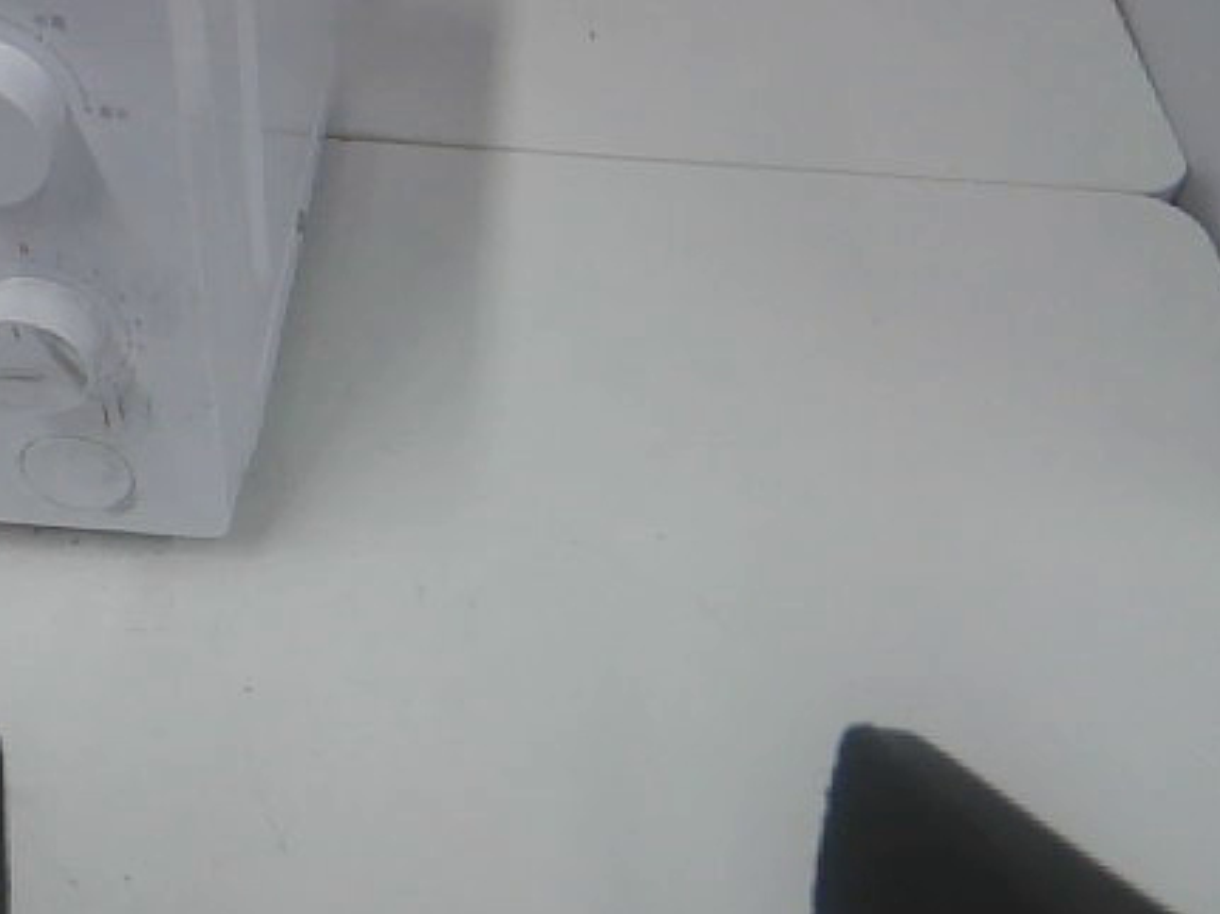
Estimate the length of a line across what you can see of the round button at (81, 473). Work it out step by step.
True span ≈ 3.5 cm
Edge pixels: (24, 473), (131, 473)
Span in pixels = 131 - 24 = 107 px
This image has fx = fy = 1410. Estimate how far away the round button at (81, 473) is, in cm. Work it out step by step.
Depth = focal length × true span / span in pixels = 1410 × 3.5 / 107 = 46.1 cm
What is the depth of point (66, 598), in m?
0.471
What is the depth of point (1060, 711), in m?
0.455
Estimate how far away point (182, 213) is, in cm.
36.3
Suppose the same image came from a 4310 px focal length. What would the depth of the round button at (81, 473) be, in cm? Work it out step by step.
Depth = focal length × true span / span in pixels = 4310 × 3.5 / 107 = 141.0 cm
